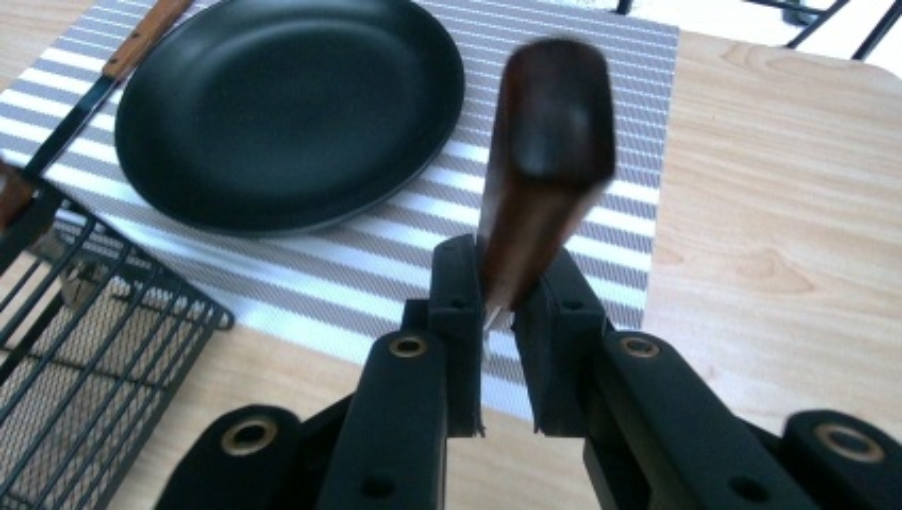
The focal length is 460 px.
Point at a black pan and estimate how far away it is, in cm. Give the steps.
Pixel: (290, 107)
Opposite edges: (118, 117), (456, 117)
Size in pixels = 456 - 118 = 338 px
Actual size ≈ 21.0 cm
Distance = focal length * actual size / size in pixels = 460 * 21.0 / 338 = 28.6 cm
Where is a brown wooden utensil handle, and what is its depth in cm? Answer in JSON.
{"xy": [549, 173], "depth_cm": 4.9}
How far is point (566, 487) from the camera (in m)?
0.206
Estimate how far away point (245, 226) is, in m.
0.243
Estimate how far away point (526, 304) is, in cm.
9.3
